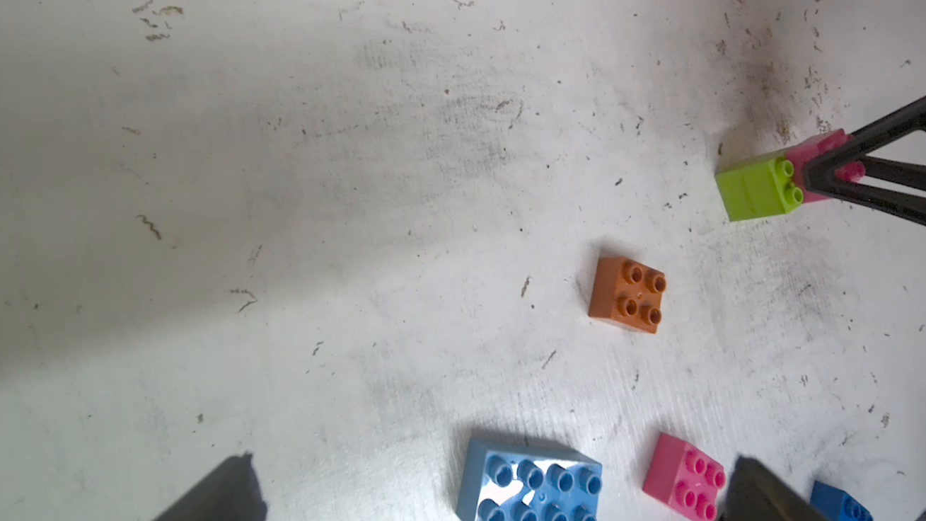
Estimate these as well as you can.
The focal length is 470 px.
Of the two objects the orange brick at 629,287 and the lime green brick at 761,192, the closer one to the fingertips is the orange brick.
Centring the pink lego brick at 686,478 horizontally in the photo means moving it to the left.
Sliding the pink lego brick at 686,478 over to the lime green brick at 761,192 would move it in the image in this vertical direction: up.
